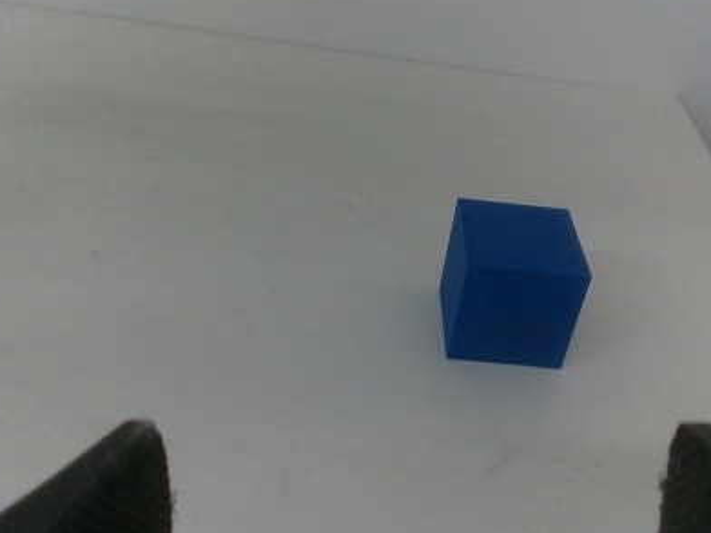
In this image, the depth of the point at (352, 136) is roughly 0.515 m.
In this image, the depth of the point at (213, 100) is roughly 0.531 m.
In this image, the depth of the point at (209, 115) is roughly 0.515 m.
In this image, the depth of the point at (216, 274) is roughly 0.389 m.
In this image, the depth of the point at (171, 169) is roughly 0.457 m.
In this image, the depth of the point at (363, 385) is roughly 0.342 m.
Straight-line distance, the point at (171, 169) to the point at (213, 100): 0.092 m.
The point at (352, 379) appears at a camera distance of 0.344 m.
